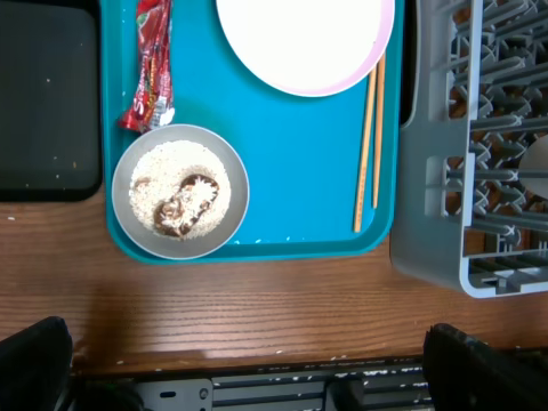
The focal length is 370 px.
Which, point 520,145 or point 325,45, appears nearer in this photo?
point 325,45

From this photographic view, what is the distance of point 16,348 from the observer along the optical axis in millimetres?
71

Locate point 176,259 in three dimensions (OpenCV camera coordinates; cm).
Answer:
(-8.7, 4.8, 32.3)

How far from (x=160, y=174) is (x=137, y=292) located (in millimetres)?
124

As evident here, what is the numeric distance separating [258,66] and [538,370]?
512 mm

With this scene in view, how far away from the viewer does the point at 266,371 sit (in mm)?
399

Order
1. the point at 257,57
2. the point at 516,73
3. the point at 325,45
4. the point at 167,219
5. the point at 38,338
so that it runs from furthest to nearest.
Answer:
the point at 516,73, the point at 325,45, the point at 257,57, the point at 167,219, the point at 38,338

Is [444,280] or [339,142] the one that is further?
[339,142]

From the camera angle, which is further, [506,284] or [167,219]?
[506,284]

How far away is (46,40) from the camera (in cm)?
31.8

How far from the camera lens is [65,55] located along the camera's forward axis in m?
0.324

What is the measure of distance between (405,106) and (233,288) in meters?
0.269

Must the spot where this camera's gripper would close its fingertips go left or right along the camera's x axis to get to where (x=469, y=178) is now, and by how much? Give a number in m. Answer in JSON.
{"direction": "right", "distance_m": 0.182}

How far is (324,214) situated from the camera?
413 millimetres

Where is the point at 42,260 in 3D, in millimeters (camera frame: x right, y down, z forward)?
(-220, 53, 336)

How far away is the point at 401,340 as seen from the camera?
45.9 centimetres

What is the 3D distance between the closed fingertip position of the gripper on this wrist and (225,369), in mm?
339

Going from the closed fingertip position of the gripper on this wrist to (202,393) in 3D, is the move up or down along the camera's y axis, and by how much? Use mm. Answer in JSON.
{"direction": "down", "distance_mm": 157}

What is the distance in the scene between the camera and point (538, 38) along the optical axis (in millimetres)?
442

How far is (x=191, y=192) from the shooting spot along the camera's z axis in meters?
0.339

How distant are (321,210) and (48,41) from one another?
1.021ft

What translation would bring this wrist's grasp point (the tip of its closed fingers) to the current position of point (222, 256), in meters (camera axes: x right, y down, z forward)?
(-0.045, 0.017, 0.273)

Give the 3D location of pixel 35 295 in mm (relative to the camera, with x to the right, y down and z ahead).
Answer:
(-228, 86, 337)

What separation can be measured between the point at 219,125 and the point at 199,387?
26.7 centimetres

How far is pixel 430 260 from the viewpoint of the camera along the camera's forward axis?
38.2 centimetres

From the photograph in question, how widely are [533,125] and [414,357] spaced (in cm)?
29.1

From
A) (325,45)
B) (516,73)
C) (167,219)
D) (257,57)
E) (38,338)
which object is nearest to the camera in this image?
(38,338)
